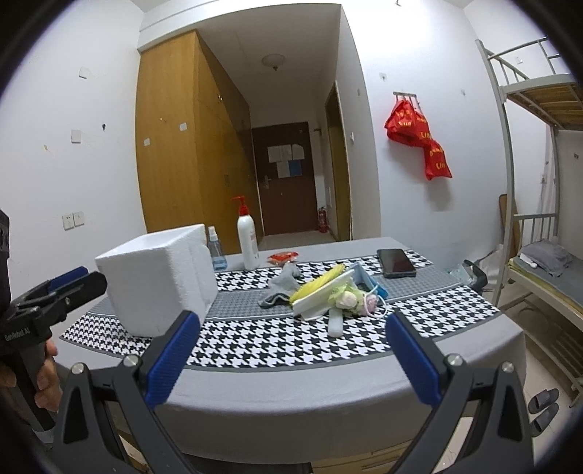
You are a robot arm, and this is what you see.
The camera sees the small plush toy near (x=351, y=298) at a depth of 34 centimetres.
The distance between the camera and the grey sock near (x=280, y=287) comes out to 46 centimetres.
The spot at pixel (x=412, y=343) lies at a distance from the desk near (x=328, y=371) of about 20 centimetres.
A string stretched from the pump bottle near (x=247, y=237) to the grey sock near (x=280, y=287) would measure 19 centimetres.
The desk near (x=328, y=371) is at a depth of 25 centimetres.
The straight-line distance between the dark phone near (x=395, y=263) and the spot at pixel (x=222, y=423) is 49 centimetres.
